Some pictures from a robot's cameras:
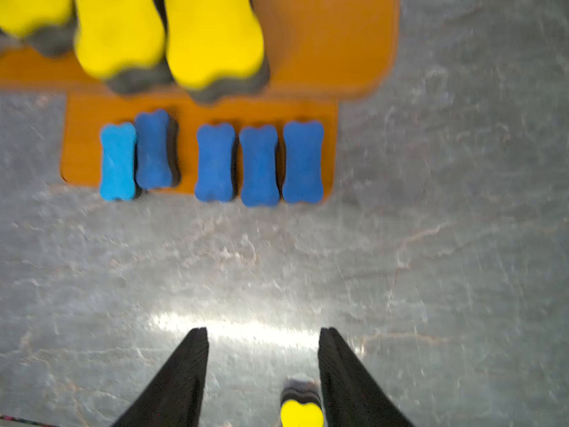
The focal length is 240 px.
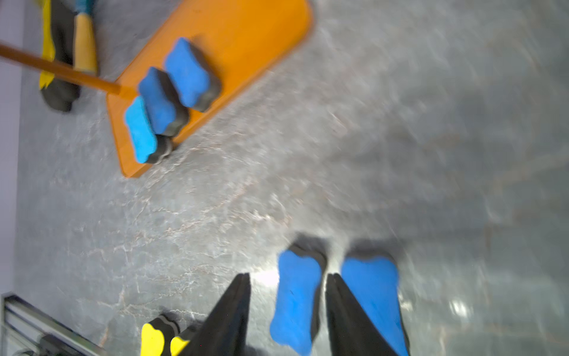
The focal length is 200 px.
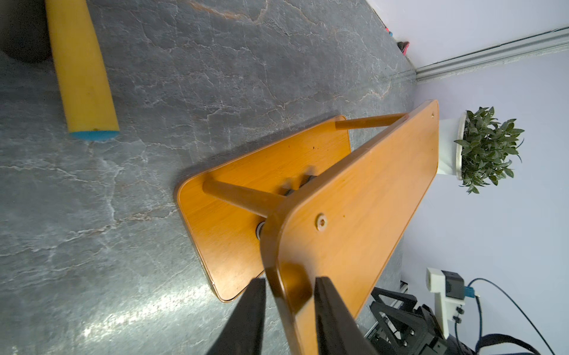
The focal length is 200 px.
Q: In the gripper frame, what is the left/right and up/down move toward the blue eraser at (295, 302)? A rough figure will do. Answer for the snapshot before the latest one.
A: Shift 1 cm to the right and 7 cm down.
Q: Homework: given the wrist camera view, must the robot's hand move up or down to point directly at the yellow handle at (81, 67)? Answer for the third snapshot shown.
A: Go up.
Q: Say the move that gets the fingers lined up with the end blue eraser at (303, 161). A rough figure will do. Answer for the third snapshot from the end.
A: Slide 4 cm to the right and 3 cm up.
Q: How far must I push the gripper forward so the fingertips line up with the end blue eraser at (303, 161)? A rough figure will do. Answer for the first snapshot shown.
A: I'd say 15 cm.
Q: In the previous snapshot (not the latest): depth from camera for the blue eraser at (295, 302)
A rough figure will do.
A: Maybe 16 cm.
